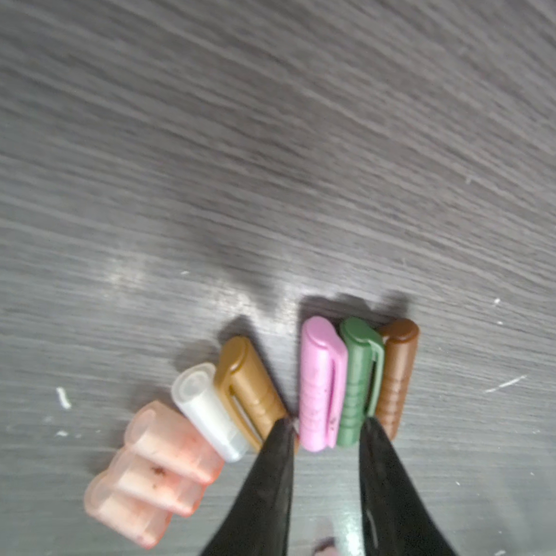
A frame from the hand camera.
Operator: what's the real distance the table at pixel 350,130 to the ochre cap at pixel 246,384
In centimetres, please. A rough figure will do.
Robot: 8 cm
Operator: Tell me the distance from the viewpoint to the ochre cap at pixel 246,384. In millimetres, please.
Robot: 108 mm
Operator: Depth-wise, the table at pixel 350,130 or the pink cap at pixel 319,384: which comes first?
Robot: the table
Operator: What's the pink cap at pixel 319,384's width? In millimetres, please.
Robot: 17 mm
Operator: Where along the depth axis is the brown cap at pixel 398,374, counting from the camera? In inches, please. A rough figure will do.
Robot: 5 in
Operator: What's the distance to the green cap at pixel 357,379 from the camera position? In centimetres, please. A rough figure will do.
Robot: 12 cm
